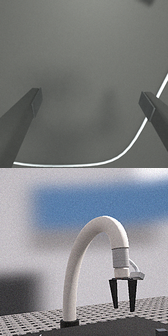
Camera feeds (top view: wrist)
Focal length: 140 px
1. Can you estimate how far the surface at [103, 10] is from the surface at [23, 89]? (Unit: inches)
Looks like 6.9 inches.
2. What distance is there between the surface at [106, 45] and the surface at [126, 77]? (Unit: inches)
Roughly 2.5 inches.
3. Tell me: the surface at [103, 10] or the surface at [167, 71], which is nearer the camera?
That's the surface at [103, 10].
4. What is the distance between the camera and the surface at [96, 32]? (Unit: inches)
7.7 inches or so.
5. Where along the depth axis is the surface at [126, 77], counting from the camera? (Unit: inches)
Close to 9.1 inches.
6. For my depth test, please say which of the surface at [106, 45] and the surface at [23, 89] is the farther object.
I think the surface at [23, 89].
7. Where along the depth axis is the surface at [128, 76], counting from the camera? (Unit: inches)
Around 9.1 inches.
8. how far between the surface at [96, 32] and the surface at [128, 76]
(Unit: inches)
That's roughly 3.6 inches.
